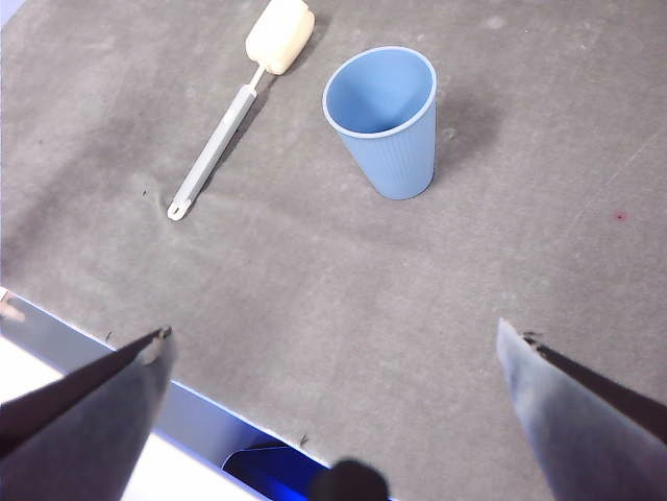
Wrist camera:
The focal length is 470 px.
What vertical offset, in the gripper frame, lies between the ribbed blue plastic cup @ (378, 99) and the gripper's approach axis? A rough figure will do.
up: 0.05m
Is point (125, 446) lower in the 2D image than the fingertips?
yes
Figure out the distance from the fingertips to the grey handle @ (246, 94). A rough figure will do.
0.43m
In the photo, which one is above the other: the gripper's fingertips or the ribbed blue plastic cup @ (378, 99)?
the ribbed blue plastic cup @ (378, 99)
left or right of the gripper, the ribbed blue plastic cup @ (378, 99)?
right
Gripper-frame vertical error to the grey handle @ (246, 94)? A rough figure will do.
up: 0.04m
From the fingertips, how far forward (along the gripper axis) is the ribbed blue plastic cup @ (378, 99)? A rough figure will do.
0.29m
